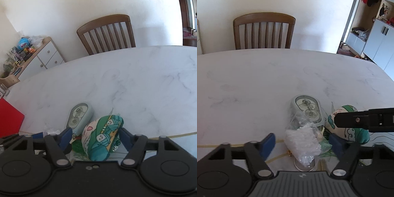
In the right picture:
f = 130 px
Q1. How far does the spot at pixel <226, 87> lie from the point of view of this shot?
[A] 5.2 in
[B] 9.4 in
A1. B

Q2. Figure out whether the spot at pixel <327, 126> or the wooden chair at pixel <264, 18> is nearer the camera.
[A] the wooden chair at pixel <264, 18>
[B] the spot at pixel <327, 126>
A2. B

Q3. Which is farther from the spot the photo was taken from, the pouch at pixel <353, 134> or the grey tape dispenser at pixel <308, 108>?
[A] the grey tape dispenser
[B] the pouch
A3. A

Q4. How far does the camera sit from the marble table at pixel <252, 86>?
[A] 4.8 in
[B] 9.9 in
[C] 6.9 in
[D] 3.3 in
A4. B

Q5. In this picture, how far from the camera is the spot at pixel <384, 98>?
[A] 11.6 in
[B] 8.2 in
[C] 16.5 in
[D] 23.4 in
A5. A

Q6. Okay, the spot at pixel <230, 96> versus the spot at pixel <366, 47>: which one's closer to the camera?
[A] the spot at pixel <366, 47>
[B] the spot at pixel <230, 96>
A6. B

Q7. distance from camera to the spot at pixel <362, 21>?
[A] 89.1 in
[B] 59.0 in
A7. A

